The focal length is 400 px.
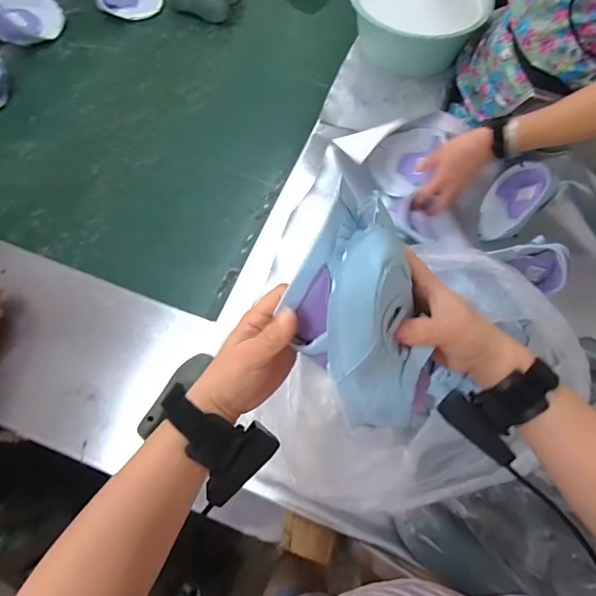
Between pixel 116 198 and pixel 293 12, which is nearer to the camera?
pixel 116 198

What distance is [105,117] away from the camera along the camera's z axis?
33.45 inches

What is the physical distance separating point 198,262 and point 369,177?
368 mm

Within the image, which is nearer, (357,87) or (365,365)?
(365,365)

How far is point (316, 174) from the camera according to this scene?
78.0 cm

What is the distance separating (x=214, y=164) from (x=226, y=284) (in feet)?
0.91

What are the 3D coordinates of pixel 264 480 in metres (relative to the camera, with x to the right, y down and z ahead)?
(-0.044, 0.244, 0.566)

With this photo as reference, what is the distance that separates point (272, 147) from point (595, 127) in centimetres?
56.6

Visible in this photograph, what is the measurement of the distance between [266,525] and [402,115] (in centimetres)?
80.5

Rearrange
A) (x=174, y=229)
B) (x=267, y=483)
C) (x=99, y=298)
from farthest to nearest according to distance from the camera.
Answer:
(x=174, y=229) → (x=99, y=298) → (x=267, y=483)

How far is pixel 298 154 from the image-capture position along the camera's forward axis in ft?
2.64

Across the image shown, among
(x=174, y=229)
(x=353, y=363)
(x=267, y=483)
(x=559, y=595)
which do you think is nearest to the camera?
(x=353, y=363)

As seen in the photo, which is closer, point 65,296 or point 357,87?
point 65,296

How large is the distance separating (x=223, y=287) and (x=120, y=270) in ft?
0.69

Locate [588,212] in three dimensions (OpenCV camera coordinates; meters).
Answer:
(0.539, -0.161, 0.695)

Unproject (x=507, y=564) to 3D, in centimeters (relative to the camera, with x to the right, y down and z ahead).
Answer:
(24.0, 30.2, 46.7)

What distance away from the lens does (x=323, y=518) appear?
54.3 centimetres

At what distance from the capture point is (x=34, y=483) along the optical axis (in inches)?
28.57

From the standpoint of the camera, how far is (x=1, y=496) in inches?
27.70

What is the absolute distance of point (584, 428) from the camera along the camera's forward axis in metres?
0.31

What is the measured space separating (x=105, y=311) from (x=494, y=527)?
632mm

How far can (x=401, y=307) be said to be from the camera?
1.044 feet

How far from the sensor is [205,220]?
2.593 ft
